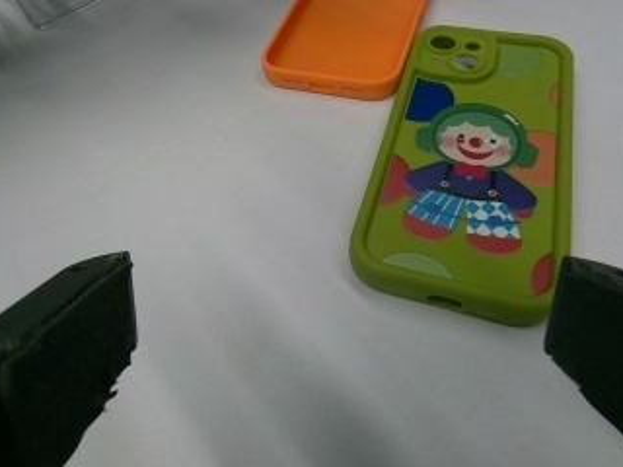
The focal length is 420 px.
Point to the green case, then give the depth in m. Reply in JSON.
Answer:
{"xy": [470, 176], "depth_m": 0.172}

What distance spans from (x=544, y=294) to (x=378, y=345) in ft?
0.189

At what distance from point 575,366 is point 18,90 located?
30.7cm

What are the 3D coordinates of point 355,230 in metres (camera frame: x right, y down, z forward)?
(0.017, -0.001, 0.163)

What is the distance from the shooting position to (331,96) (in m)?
0.220

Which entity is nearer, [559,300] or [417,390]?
[559,300]

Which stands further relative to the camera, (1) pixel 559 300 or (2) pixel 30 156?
(2) pixel 30 156

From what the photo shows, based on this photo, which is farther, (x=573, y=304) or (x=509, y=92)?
(x=509, y=92)

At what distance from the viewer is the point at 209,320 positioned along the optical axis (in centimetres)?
16.0

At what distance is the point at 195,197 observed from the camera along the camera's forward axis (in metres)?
0.193

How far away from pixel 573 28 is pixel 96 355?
27.2 cm

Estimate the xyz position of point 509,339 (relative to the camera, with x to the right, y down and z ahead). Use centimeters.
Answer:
(6.7, 3.6, 14.6)

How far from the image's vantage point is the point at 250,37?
0.256m

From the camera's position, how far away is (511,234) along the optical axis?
0.157 metres

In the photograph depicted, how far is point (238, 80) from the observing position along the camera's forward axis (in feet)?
0.770

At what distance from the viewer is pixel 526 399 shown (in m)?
0.135

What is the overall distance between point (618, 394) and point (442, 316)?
80 millimetres

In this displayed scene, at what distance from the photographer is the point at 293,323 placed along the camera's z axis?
15.6 cm
